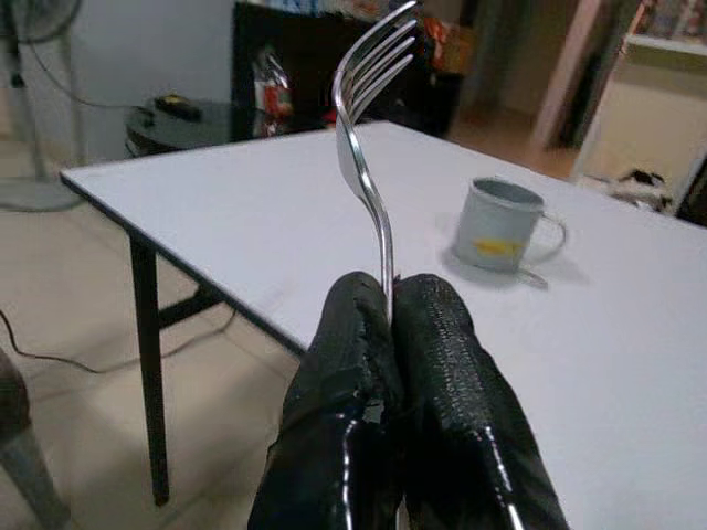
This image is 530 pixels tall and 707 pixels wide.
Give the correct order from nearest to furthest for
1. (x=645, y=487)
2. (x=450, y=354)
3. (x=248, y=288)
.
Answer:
(x=450, y=354), (x=645, y=487), (x=248, y=288)

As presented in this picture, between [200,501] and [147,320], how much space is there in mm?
417

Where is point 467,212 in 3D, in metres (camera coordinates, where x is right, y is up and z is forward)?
(0.115, 0.049, 0.448)

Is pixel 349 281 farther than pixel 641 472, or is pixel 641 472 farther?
pixel 641 472

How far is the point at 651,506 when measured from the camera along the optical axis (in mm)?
263

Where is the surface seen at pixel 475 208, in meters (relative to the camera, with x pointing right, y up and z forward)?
(0.119, 0.051, 0.432)

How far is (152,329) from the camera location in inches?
24.74

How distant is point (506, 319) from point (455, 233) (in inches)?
4.72

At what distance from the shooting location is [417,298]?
82 mm

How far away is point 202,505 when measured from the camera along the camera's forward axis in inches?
32.09

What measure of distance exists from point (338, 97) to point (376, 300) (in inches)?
2.29

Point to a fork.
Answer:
(351,146)

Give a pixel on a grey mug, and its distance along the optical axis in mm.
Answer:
(503, 226), 422 mm

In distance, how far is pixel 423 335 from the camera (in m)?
0.071

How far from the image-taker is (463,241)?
1.521ft

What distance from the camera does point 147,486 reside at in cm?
83.1

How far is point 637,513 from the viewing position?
25.8 centimetres

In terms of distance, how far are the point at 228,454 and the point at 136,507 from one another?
6.94 inches

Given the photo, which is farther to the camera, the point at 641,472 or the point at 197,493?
the point at 197,493
